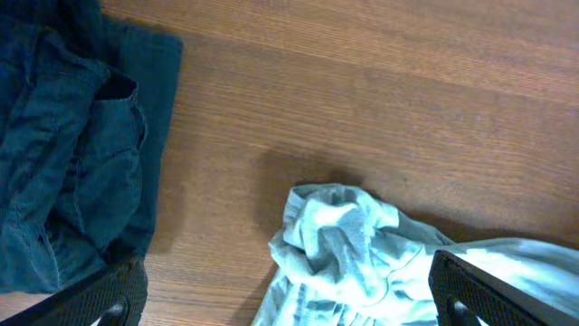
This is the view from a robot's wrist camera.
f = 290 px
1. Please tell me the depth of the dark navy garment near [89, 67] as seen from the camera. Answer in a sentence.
I'd estimate 20.9 cm.
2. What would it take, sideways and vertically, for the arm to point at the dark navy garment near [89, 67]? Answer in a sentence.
Move the gripper 14.4 cm left and 4.2 cm up.
